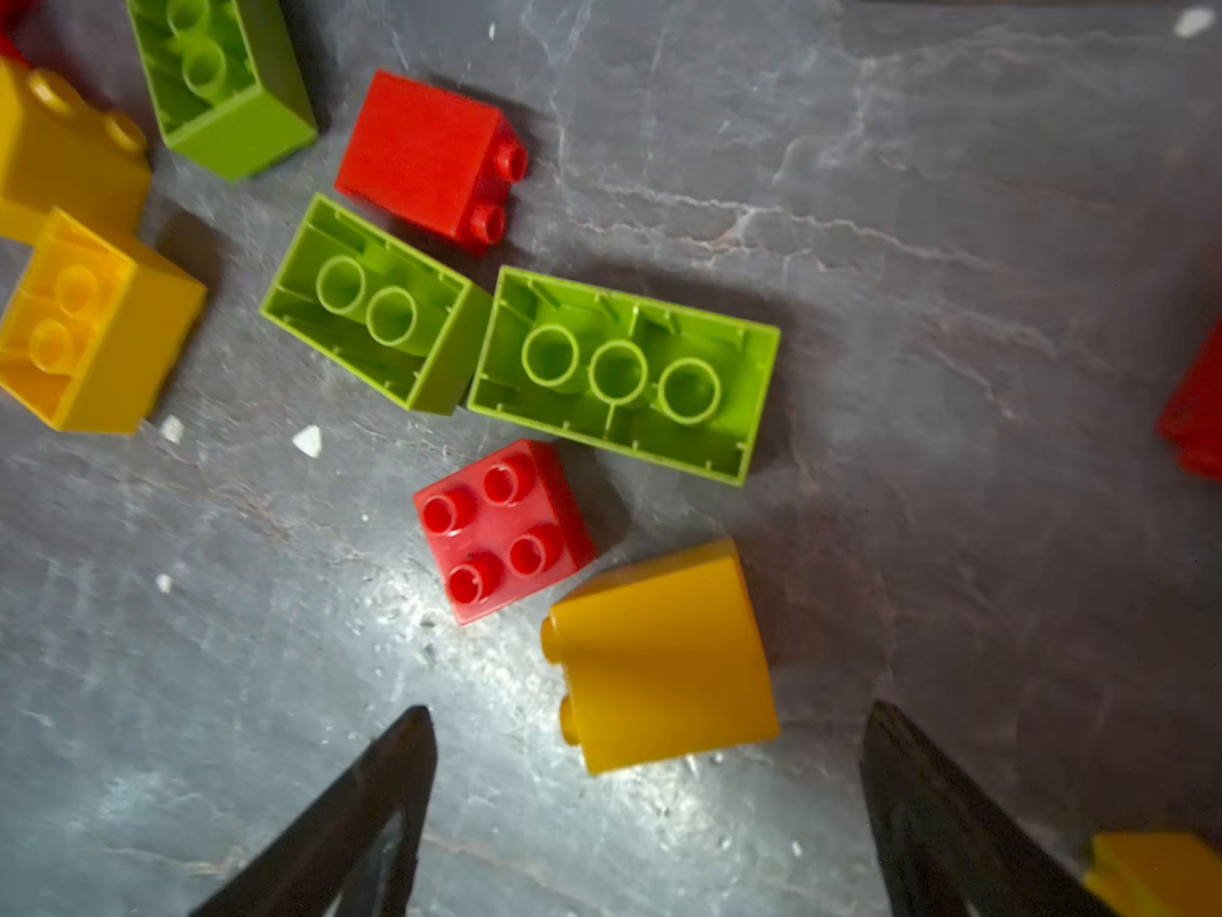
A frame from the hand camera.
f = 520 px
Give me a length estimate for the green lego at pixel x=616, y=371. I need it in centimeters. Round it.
6 centimeters
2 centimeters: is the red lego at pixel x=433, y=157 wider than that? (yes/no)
yes
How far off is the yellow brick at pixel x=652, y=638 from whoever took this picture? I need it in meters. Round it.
0.10 meters
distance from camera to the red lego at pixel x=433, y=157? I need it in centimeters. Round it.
13 centimeters
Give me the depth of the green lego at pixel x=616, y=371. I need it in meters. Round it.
0.12 meters
